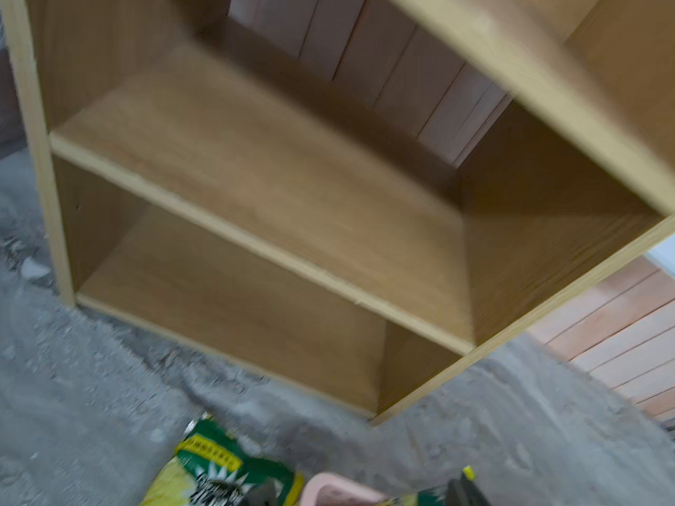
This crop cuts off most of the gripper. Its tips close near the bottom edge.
Q1. Tell me how far the end effector's fingertips are from the pink basket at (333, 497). A rough figure will do.
A1. Roughly 0.21 m.

Q2. Tell me how far the end effector's fingertips are from the yellow fertilizer bag at (203, 482). A rough figure will do.
A2. Roughly 0.23 m.

